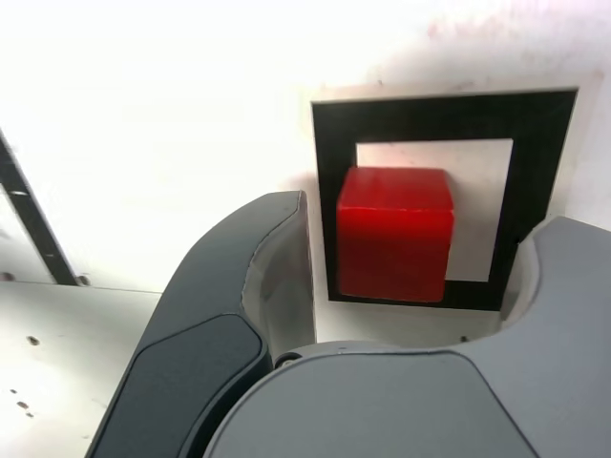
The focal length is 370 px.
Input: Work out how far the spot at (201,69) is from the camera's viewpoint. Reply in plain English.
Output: About 15.8 centimetres.
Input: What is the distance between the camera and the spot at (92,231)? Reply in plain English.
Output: Depth: 22.1 centimetres.
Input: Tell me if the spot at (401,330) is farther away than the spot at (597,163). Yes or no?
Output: Yes.
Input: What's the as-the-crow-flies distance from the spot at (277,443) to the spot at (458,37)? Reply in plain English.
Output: Just about 14.1 centimetres.
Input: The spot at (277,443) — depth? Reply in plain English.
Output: Its depth is about 5.1 centimetres.
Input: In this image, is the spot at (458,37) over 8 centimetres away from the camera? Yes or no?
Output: Yes.
